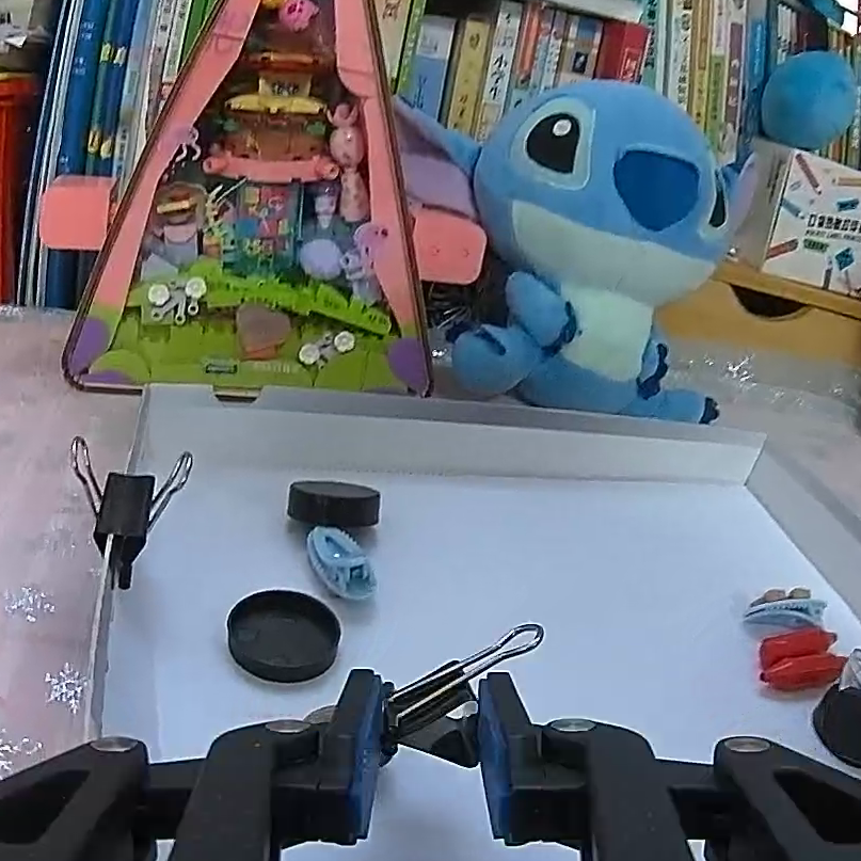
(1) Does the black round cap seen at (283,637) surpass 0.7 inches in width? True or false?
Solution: True
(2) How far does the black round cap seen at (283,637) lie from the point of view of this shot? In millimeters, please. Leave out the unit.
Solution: 232
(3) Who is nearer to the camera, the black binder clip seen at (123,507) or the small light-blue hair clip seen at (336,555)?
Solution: black binder clip
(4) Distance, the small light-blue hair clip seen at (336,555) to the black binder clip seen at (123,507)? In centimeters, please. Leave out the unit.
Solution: 7.4
